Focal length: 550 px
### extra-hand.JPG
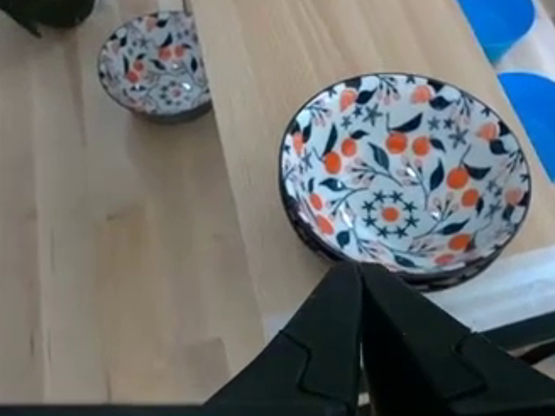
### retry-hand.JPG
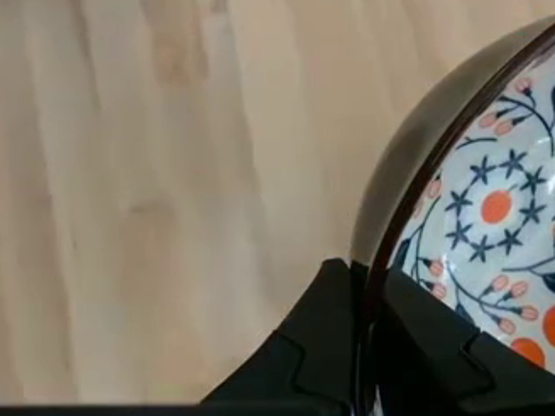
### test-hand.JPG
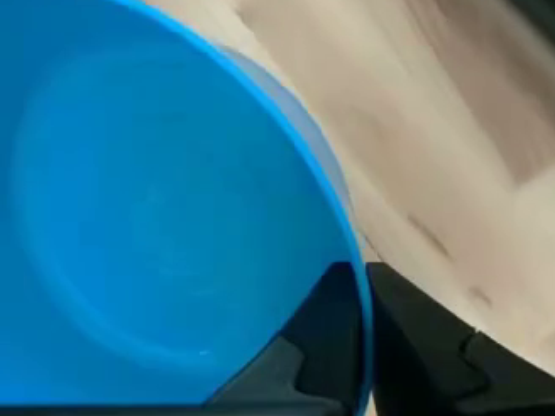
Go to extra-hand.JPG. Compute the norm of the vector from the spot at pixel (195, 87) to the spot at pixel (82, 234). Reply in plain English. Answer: Around 172 mm, point to point.
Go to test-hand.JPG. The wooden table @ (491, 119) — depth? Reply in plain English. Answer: Close to 228 mm.
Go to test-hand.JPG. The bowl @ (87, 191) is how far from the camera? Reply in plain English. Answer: The camera is 153 mm from the bowl @ (87, 191).
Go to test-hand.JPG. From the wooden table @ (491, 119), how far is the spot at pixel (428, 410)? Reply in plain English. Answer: approx 190 mm
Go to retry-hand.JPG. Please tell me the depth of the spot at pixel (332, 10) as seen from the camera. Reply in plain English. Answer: That's 272 mm.
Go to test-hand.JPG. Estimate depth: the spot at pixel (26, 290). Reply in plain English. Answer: That's 157 mm.
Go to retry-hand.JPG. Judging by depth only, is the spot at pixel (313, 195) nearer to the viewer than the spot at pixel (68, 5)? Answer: yep
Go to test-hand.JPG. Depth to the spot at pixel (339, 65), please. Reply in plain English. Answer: The depth is 260 mm.
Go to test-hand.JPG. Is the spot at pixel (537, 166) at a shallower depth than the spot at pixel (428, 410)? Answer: nope
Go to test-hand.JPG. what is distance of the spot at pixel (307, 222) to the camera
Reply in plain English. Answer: Roughly 133 mm.
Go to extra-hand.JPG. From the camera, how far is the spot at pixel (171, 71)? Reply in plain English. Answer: Around 540 mm.
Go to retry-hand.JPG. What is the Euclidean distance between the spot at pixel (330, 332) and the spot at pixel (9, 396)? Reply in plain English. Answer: It's about 416 mm.
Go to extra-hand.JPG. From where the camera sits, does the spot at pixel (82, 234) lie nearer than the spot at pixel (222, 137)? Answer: nope
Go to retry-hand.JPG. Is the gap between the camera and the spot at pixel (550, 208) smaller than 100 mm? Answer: nope
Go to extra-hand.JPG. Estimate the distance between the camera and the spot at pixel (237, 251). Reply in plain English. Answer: 470 mm.
